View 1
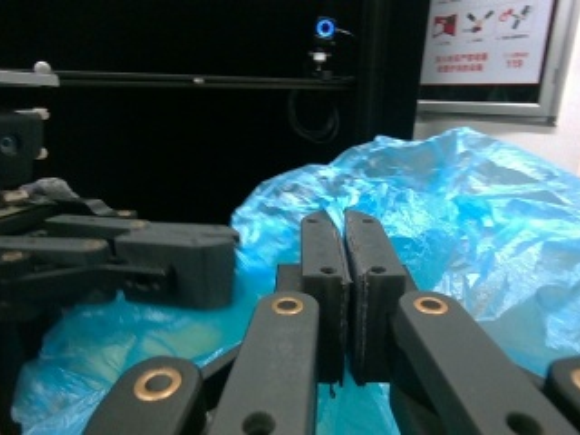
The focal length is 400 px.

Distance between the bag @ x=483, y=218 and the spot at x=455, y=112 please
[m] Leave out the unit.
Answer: 1.59
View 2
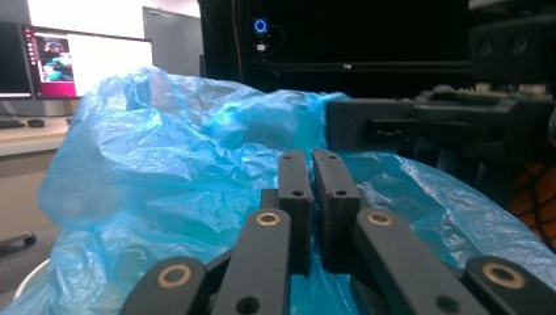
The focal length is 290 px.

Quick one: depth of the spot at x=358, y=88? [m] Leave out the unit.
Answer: 1.22
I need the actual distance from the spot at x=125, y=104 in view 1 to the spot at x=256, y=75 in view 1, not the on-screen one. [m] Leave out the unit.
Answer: 0.45
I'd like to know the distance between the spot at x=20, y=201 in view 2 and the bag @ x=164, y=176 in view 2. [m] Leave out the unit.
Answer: 1.46
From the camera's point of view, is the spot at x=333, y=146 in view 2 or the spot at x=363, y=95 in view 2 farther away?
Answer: spot at x=363, y=95 in view 2
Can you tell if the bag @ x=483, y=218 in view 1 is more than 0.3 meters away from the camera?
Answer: Nope.
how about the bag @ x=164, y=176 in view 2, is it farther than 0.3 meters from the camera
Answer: Nope.
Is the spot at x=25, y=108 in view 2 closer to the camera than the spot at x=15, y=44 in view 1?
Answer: Nope.
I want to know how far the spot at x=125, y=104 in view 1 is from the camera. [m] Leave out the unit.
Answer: 1.21
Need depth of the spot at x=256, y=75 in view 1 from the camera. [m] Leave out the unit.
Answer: 1.40
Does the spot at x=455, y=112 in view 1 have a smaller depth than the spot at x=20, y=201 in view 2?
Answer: Nope.
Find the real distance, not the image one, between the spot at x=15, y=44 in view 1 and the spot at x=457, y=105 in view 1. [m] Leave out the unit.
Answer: 1.46
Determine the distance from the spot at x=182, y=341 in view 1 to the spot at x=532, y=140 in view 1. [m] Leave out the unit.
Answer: 1.54
